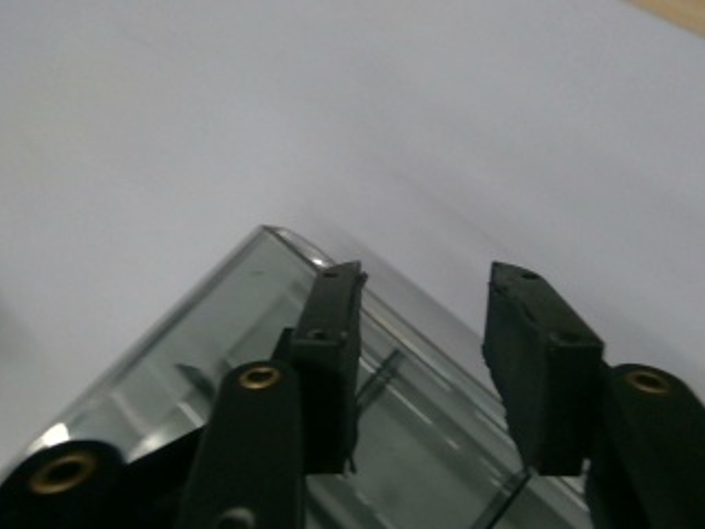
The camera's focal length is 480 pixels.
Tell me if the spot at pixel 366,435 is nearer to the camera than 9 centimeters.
no

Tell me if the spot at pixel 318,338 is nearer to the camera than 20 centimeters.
yes

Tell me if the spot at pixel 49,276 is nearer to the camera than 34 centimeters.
yes

